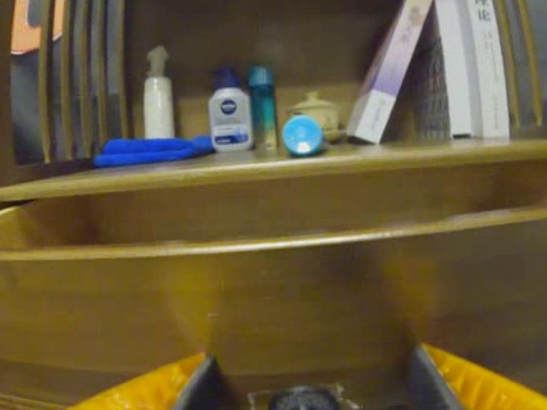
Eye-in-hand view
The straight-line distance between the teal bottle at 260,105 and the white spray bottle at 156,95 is 0.17 m.
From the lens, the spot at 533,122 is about 0.38 m away.
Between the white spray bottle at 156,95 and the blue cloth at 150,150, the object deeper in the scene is the white spray bottle.
